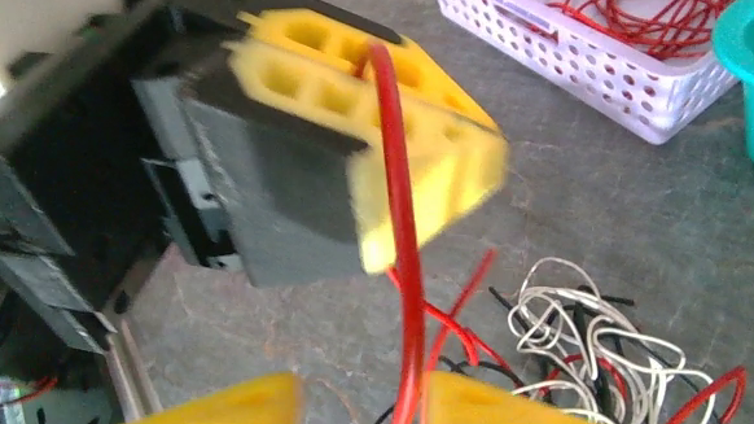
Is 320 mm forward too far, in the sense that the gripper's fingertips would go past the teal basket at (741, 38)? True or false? True.
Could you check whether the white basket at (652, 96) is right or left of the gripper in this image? Right.
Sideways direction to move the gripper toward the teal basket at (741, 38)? Right.
